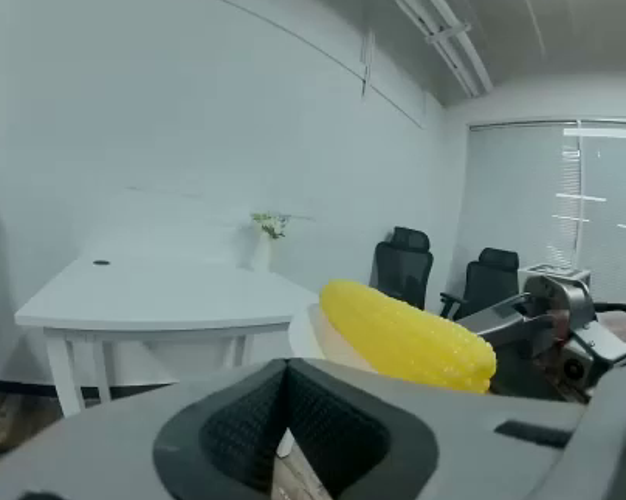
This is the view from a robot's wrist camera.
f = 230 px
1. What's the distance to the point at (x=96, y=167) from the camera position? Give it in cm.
71.5 centimetres
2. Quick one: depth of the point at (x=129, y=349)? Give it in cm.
90.3 centimetres
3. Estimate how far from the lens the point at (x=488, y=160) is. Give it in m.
2.106 metres
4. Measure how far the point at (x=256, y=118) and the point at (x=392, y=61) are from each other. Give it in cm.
156.4 centimetres
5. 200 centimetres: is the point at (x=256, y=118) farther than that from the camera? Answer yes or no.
no
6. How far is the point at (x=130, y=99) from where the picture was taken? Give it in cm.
73.9 centimetres
